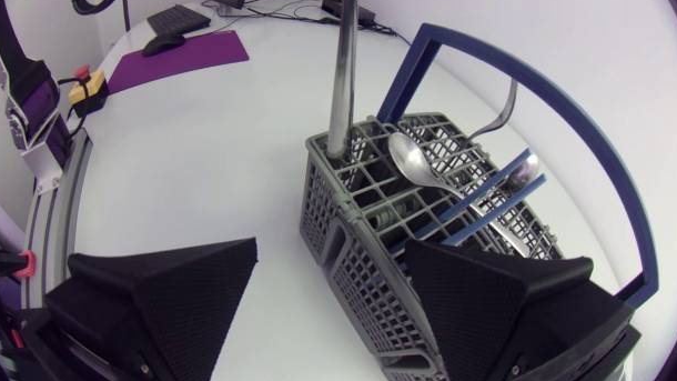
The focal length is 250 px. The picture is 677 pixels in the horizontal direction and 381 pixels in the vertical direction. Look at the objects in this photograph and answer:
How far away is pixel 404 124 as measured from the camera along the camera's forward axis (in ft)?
0.644

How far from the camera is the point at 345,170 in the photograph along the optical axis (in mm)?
156

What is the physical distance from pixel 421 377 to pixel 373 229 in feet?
0.368

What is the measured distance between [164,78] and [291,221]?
1.375 feet

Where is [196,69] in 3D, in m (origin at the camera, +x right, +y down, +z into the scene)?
(-0.293, -0.248, 0.419)

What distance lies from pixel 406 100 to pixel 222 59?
0.469 metres

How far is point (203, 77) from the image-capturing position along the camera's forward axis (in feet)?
1.326

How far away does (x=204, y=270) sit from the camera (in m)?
0.061

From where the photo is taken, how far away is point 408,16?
2.313 feet

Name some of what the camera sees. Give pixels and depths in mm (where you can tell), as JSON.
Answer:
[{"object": "fork", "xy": [507, 114]}, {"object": "basket", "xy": [434, 232], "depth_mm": 142}, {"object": "spoon", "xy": [416, 159], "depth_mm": 154}]

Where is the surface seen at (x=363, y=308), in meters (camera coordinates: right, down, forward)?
(0.019, 0.088, 0.173)

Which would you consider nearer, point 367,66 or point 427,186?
point 427,186

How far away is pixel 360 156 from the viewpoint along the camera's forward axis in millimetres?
173

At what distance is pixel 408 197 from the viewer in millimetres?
153

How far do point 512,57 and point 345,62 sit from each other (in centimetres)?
8.6

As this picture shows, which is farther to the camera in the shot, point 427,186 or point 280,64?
point 280,64

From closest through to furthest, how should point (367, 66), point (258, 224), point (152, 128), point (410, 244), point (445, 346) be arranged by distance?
point (445, 346) → point (410, 244) → point (258, 224) → point (152, 128) → point (367, 66)

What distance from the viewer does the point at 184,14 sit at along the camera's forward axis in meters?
0.613
